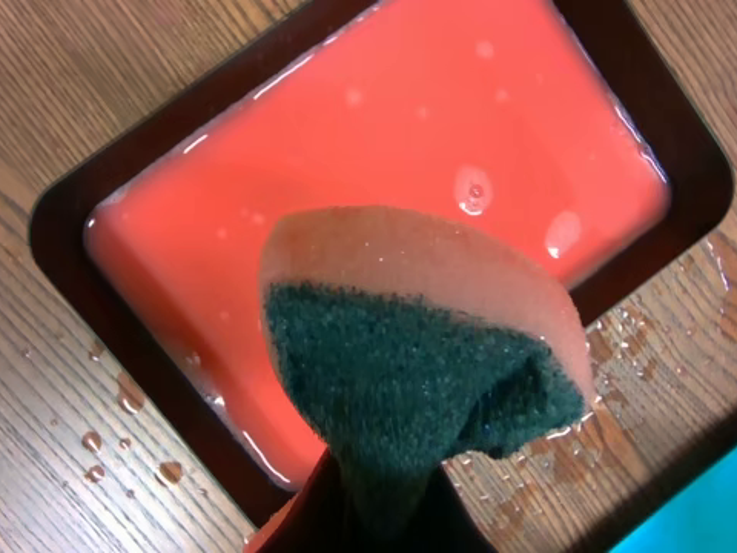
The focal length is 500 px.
**Is the red tray @ (60, 215) farther from the camera than the sponge @ (421, 369)?
A. No B. Yes**
B

**In this picture, how far from the camera is the spot at pixel (228, 117)?
A. 238 mm B. 411 mm**
A

**Please report the distance between the lens and the spot at pixel (39, 218).
A. 437 mm B. 44 mm C. 95 mm D. 203 mm**
D

**depth from camera for the spot at pixel (83, 248)
A. 120 mm B. 233 mm C. 875 mm D. 451 mm**
B

**Which of the spot at pixel (332, 433) and the spot at pixel (298, 463) is the camera farther from?
A. the spot at pixel (298, 463) B. the spot at pixel (332, 433)**
A

**What is the true 3D distance from the red tray @ (60, 215) to the sponge @ (421, 369)?
A. 142 mm B. 292 mm C. 418 mm D. 204 mm**
D

